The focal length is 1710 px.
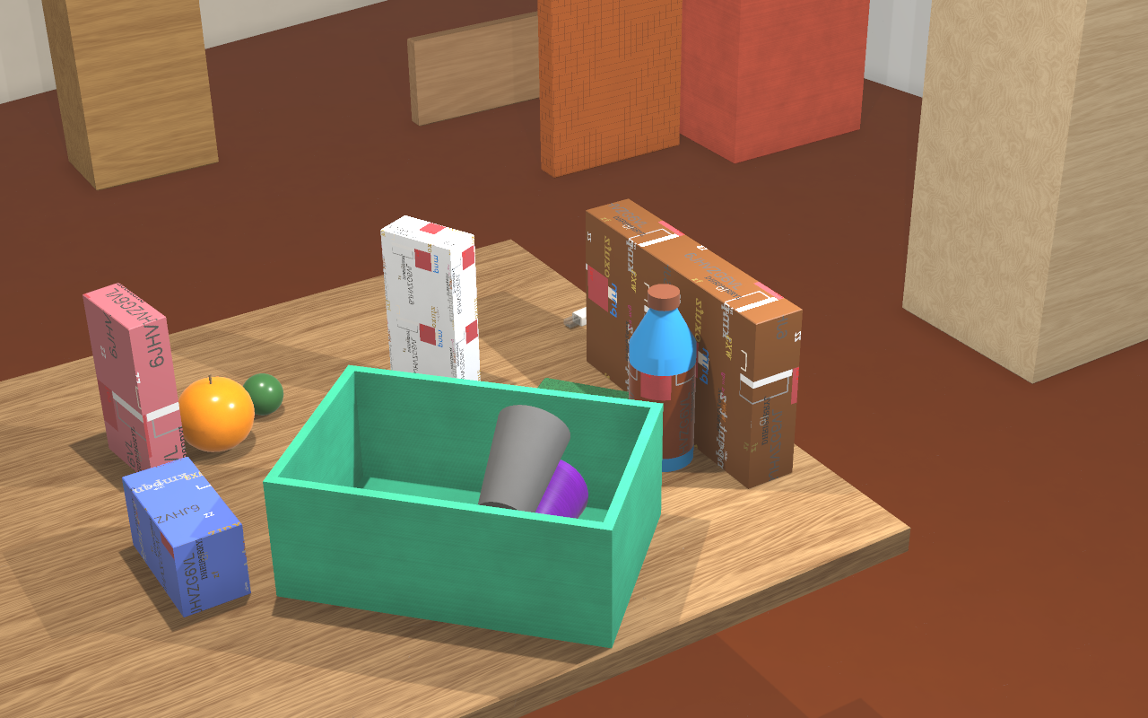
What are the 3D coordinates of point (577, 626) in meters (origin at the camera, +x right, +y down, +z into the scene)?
(0.003, 0.222, 1.420)

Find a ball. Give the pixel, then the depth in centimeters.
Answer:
(265, 393), 172.3 centimeters

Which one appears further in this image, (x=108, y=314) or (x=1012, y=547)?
(x=1012, y=547)

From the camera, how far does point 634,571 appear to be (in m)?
1.485

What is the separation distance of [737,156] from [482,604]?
9.074 ft

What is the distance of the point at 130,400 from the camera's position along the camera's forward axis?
1.606m

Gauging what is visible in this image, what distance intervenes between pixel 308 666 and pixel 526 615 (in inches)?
7.25

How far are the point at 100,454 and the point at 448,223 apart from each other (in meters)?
2.170

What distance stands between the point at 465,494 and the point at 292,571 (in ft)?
0.686

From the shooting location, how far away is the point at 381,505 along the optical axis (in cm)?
140.9

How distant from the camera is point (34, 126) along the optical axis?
4.338m

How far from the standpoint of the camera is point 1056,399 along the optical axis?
312.9cm

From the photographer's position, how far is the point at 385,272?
5.633 feet

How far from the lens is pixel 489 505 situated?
1442 mm

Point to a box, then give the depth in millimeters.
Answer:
[134, 378], 1578 millimeters

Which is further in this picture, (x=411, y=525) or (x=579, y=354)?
(x=579, y=354)

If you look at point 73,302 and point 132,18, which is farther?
point 132,18

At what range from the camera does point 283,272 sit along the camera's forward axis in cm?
361.0

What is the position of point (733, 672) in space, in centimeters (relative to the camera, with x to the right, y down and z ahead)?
(23.1, 45.5, 248.0)
